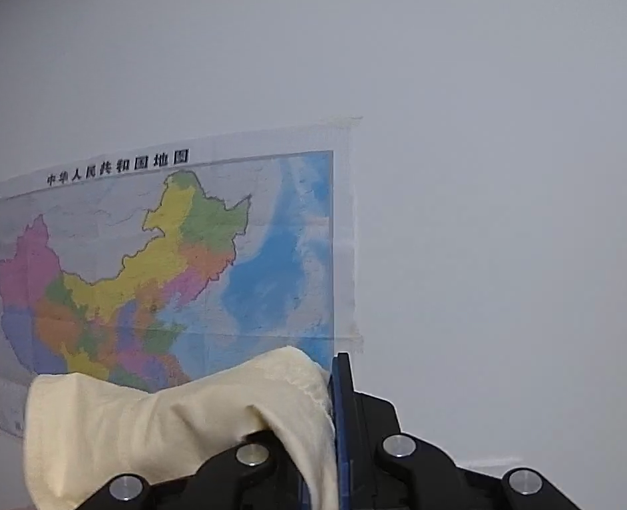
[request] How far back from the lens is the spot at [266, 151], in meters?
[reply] 0.637 meters.
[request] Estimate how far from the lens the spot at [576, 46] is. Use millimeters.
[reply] 542 millimeters.
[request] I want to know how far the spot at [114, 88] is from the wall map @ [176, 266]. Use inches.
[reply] 16.7 inches.
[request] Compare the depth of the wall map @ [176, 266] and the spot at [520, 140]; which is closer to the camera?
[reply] The spot at [520, 140].
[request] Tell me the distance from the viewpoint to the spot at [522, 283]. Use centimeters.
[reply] 53.4 centimeters.
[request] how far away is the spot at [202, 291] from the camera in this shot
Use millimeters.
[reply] 634 millimeters.
